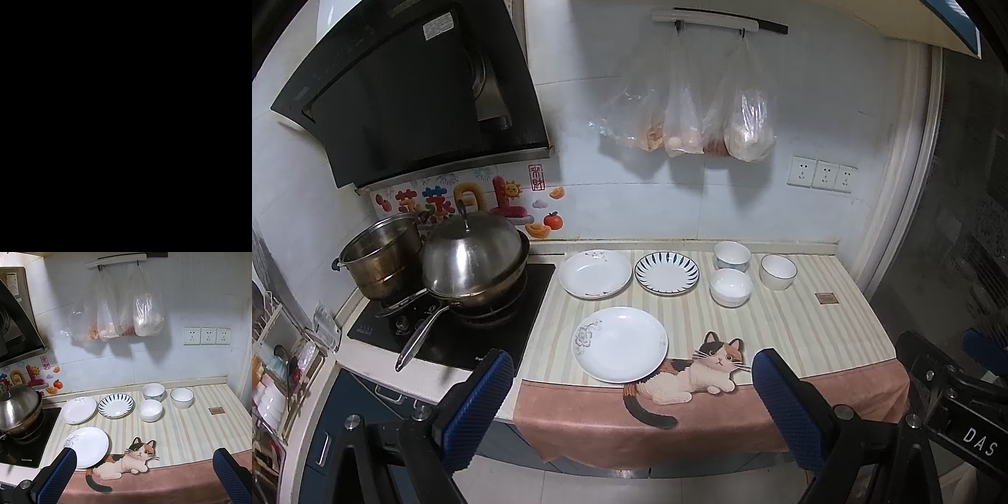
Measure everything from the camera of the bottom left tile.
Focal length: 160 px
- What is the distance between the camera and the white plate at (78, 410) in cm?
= 82.5
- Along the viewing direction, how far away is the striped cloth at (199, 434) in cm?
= 64.6
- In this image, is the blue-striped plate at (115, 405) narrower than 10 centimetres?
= No
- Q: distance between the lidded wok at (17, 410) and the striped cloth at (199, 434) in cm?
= 80.0
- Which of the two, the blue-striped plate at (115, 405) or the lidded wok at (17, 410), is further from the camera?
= blue-striped plate
